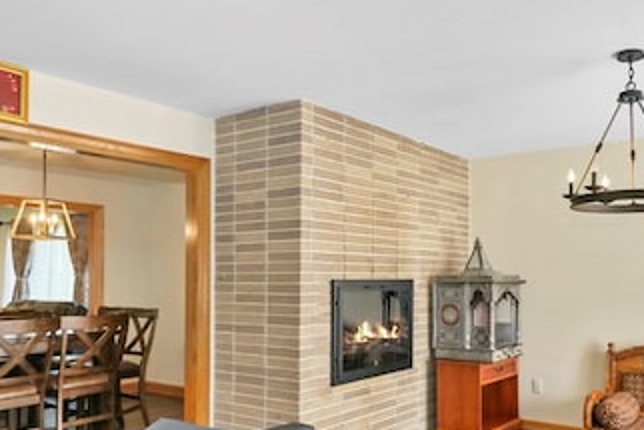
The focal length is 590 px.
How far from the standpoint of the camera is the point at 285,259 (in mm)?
3823

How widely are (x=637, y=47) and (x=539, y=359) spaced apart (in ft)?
9.81

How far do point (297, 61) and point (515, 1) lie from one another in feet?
3.92

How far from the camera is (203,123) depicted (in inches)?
170

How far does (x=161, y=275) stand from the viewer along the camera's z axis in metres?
6.81

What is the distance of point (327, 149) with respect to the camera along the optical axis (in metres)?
3.99

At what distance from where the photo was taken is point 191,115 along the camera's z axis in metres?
4.25

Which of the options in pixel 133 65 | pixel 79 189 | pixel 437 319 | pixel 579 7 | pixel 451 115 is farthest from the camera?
pixel 79 189

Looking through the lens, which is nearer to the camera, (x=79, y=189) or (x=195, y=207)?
(x=195, y=207)

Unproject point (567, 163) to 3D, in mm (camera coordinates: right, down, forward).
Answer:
(2072, -440, 4809)

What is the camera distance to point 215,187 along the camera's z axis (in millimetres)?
4326

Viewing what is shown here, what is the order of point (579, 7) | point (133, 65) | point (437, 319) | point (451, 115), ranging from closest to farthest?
point (579, 7)
point (133, 65)
point (451, 115)
point (437, 319)

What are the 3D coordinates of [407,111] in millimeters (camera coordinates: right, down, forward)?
(586, -686, 4006)

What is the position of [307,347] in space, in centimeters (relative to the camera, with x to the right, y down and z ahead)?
(-8, 83, 370)

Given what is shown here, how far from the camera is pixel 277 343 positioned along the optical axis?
149 inches

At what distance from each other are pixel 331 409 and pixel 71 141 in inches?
87.6

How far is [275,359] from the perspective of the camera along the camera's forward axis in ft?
12.4

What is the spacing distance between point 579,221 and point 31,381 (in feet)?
13.9

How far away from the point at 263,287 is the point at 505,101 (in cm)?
195

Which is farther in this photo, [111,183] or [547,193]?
[111,183]

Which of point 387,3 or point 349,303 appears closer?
point 387,3

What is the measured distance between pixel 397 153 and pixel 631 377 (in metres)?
2.49

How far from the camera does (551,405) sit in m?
4.75
